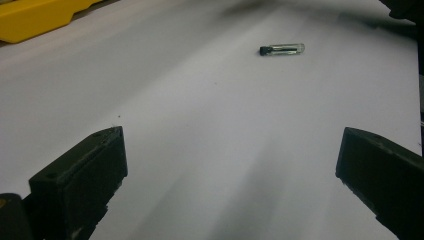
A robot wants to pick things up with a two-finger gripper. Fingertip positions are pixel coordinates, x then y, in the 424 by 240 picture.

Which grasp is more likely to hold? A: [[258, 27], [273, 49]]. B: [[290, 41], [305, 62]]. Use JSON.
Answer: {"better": "B", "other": "finger_hits_object"}

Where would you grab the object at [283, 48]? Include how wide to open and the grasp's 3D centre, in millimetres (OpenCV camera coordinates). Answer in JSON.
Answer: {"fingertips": [[275, 43], [288, 60]], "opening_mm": 30, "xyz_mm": [74, -73, 232]}

